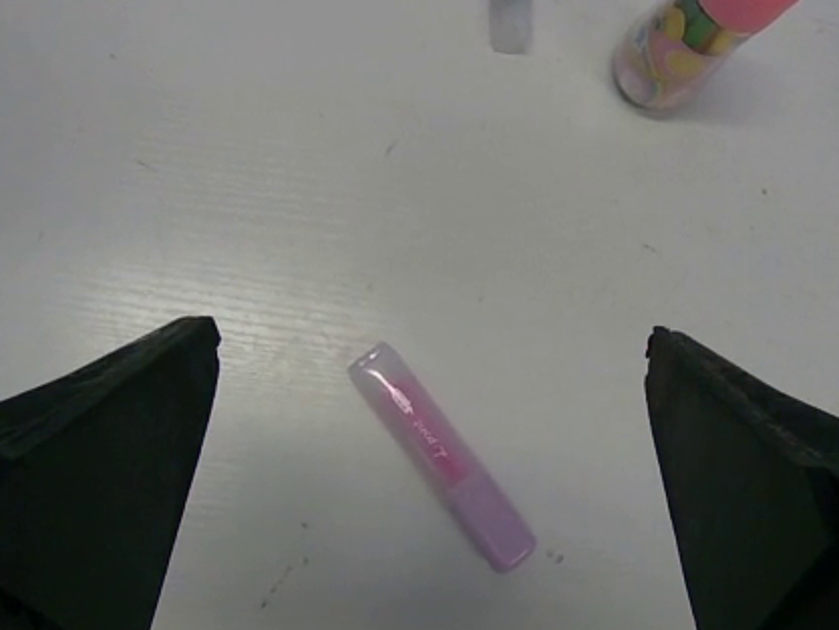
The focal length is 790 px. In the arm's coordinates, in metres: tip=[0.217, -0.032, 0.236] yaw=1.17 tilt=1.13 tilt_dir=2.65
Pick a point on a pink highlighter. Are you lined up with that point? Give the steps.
Pink highlighter: pixel (381, 375)
Where the gripper would land if lowered vertically: (348, 399)
Error right in the image ~ 0.014 m
Error up in the image ~ 0.011 m
Image right, in the arm's axes = (cos(yaw), sin(yaw)) = (cos(1.17), sin(1.17)) = (0.390, 0.921)
Image up, in the arm's axes = (-sin(yaw), cos(yaw)) = (-0.921, 0.390)
Move = error right * image right + error up * image up = 0.014 * (0.390, 0.921) + 0.011 * (-0.921, 0.390) = (-0.005, 0.017) m
Target = tip + move = (0.217, -0.032) + (-0.005, 0.017) = (0.212, -0.015) m
Length of the move = sqrt((-0.005)**2 + 0.017**2) = 0.018 m
Lined up (within 0.02 m)? 0.018 < 0.02, so yes
